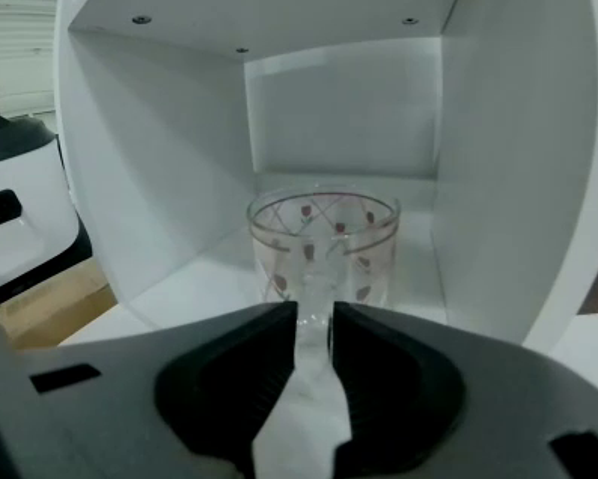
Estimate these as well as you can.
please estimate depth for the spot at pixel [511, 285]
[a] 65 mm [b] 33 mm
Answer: a
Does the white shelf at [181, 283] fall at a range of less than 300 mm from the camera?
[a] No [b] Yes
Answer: b
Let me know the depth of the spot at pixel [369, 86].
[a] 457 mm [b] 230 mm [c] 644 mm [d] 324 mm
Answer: b
